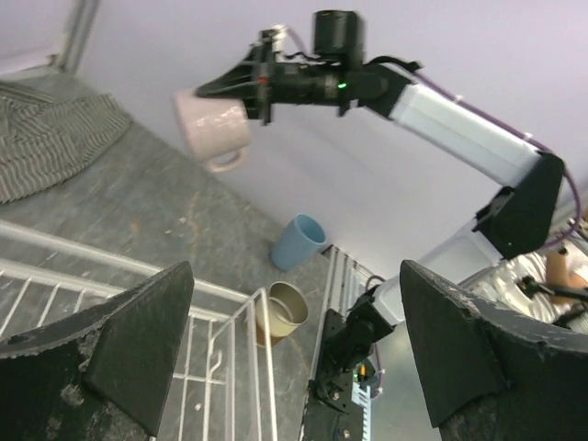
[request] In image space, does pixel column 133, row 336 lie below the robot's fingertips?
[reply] yes
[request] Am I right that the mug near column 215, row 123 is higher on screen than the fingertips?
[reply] yes
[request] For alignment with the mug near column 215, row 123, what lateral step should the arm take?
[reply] left: 10.6cm
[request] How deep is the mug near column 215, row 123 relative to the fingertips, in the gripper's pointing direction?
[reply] 31.9cm
